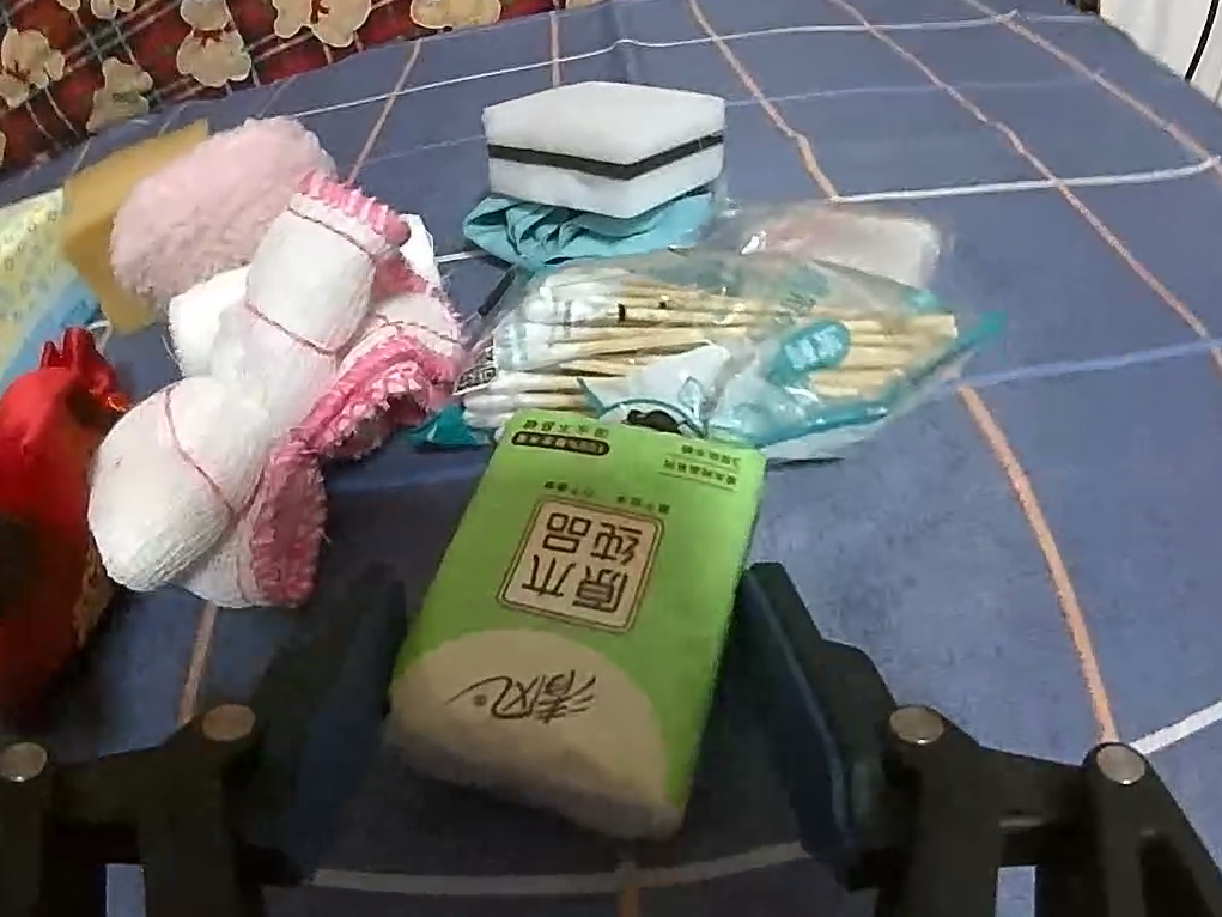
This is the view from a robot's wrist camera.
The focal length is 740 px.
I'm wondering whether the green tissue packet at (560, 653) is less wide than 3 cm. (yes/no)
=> no
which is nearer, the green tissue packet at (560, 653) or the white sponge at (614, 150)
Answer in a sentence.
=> The green tissue packet is closer to the camera.
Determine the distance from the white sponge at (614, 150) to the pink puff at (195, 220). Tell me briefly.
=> ~11.8 cm
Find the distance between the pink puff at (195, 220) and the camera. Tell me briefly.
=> Roughly 18.5 cm.
